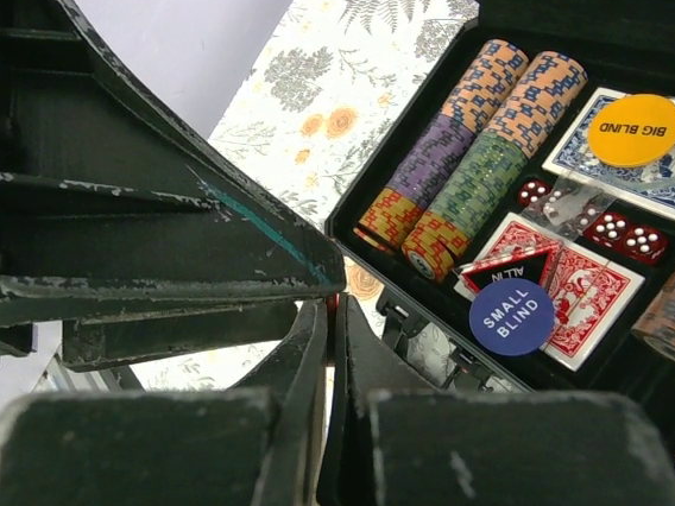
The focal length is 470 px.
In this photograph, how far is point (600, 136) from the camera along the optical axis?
281 millimetres

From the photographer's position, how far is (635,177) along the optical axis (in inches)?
10.62

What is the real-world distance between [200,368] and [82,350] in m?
0.337

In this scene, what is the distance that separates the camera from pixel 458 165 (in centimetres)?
33.2

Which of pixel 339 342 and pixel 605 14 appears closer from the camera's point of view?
pixel 339 342

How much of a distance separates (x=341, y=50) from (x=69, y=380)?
540 mm

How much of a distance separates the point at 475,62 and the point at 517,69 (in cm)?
3.1

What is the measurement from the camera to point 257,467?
33 mm

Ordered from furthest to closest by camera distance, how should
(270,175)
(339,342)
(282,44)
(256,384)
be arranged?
(282,44) → (270,175) → (339,342) → (256,384)

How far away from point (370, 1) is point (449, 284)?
37.8cm

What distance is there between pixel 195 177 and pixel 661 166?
0.877 feet

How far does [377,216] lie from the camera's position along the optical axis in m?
0.347

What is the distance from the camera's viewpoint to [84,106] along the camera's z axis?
0.111 metres

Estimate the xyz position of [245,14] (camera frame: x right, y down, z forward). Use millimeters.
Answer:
(-131, -340, 660)

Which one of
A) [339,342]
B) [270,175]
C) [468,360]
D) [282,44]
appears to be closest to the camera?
[339,342]

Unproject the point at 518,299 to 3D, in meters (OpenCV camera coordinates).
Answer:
(0.106, 0.028, 0.272)

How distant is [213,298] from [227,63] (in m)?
0.643

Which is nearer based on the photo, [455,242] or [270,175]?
[455,242]

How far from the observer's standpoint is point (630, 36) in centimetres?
27.7

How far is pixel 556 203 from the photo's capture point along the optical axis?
292 millimetres

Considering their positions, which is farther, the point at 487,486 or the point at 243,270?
the point at 243,270

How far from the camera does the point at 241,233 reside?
0.114 m

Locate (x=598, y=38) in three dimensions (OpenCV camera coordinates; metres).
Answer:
(0.165, -0.135, 0.290)
